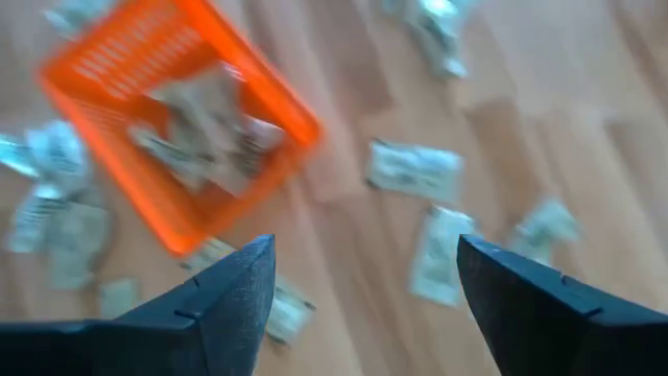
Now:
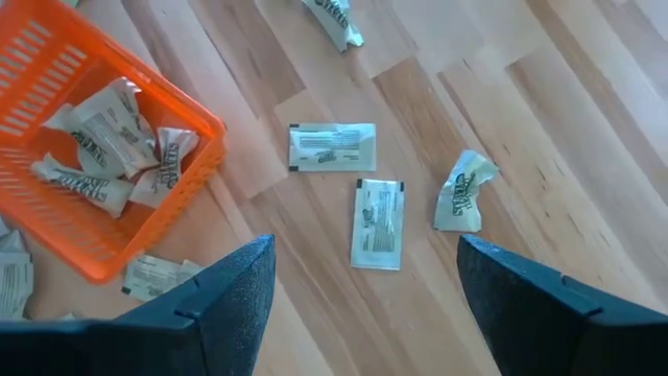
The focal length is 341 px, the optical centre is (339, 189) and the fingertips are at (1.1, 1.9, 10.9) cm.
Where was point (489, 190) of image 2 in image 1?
[566, 248]
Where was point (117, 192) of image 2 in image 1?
[198, 170]
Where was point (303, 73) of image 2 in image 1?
[396, 92]
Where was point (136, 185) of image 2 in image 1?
[216, 167]
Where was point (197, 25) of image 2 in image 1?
[302, 30]
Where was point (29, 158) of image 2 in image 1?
[126, 122]
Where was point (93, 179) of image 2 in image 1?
[179, 153]
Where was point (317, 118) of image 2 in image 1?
[403, 139]
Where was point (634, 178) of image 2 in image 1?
out of view
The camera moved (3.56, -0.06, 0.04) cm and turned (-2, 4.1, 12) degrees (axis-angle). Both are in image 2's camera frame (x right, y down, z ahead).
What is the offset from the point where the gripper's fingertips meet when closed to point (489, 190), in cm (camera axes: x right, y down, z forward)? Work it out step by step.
Match in image 1: (566, 248)
Lens distortion: small
With the camera's turn undone = (566, 248) rotated by (2, -4.1, -12) degrees = (537, 190)
Parallax in x = 537 - 489 = 48 px
Pixels from centre = 537 - 339 = 198 px
Depth = (focal length * move right - pixels from centre * move ahead) / parallax = (341 * 3.56 - 198 * 0.04) / 48 = (1213.96 - 7.92) / 48 = 1206.04 / 48 = 25.1 cm
Right of the camera = (x - centre x) * depth / focal length = (489 - 339) * 25.1 / 341 = 11.0 cm
Down from the camera = (y - centre y) * depth / focal length = (190 - 189) * 25.1 / 341 = 0.1 cm
From the fingertips = (right, down, depth) - fingertips = (11.0, 0.1, 25.1) - (1.1, 1.9, 10.9) = (9.9, -1.8, 14.2) cm
Would the fingertips close on that exact spot? no
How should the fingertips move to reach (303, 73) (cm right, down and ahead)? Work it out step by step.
Match in image 1: (396, 92)
Lens distortion: small
With the camera's turn undone = (396, 92) rotated by (2, -4.1, -12) degrees = (349, 73)
Parallax in x = 349 - 303 = 46 px
Pixels from centre = 349 - 339 = 10 px
Depth = (focal length * move right - pixels from centre * move ahead) / parallax = (341 * 3.56 - 10 * 0.04) / 46 = (1213.96 - 0.4) / 46 = 1213.56 / 46 = 26.4 cm
Right of the camera = (x - centre x) * depth / focal length = (303 - 339) * 26.4 / 341 = -2.8 cm
Down from the camera = (y - centre y) * depth / focal length = (73 - 189) * 26.4 / 341 = -9.0 cm
From the fingertips = (right, down, depth) - fingertips = (-2.8, -9.0, 26.4) - (1.1, 1.9, 10.9) = (-3.9, -10.9, 15.5) cm
Would the fingertips close on that exact spot? no
